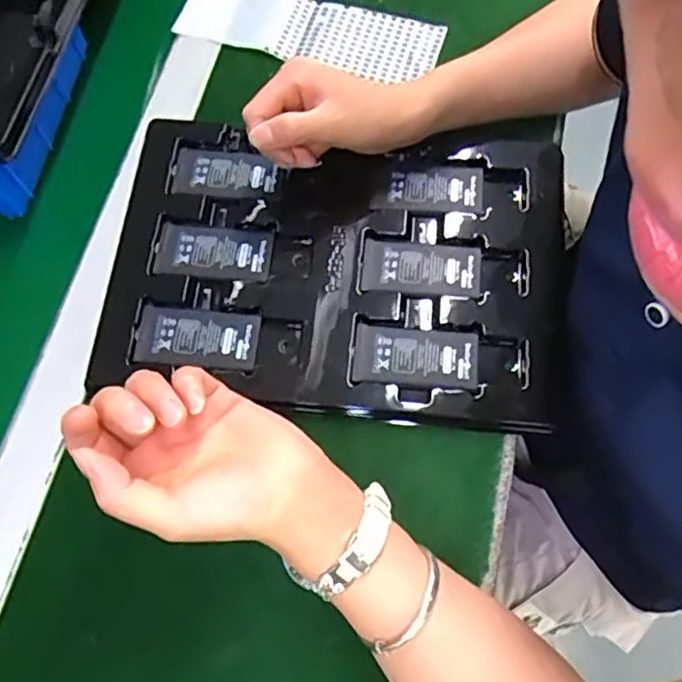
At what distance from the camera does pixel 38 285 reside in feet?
2.139

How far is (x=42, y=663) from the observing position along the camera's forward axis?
15.26 inches

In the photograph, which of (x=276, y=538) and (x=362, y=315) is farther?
(x=362, y=315)

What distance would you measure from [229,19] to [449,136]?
0.765 ft

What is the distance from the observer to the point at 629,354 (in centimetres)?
33.0

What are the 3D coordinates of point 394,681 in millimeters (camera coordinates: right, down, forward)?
(29, 183, 340)

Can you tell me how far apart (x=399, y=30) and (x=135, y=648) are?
1.704ft

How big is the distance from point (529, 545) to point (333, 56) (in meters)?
0.449

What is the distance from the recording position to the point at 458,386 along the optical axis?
43.7 cm

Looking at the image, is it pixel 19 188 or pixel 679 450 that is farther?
pixel 19 188

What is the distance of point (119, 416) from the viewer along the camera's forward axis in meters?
0.301

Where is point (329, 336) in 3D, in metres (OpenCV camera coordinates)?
(-0.008, -0.003, 0.451)

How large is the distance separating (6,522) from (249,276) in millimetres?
235

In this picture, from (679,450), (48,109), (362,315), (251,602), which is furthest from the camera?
(48,109)

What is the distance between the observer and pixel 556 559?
1.715 ft

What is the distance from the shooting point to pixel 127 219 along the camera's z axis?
0.489 m

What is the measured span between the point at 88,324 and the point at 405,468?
25.0 centimetres

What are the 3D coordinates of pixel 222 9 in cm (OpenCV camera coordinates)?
(-10.6, -29.6, 56.7)

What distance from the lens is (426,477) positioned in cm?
41.8

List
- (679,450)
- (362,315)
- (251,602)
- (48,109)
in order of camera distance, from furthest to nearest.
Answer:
1. (48,109)
2. (362,315)
3. (251,602)
4. (679,450)

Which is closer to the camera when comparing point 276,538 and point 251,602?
point 276,538

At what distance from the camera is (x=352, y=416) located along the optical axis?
1.415 ft

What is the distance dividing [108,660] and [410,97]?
16.56 inches
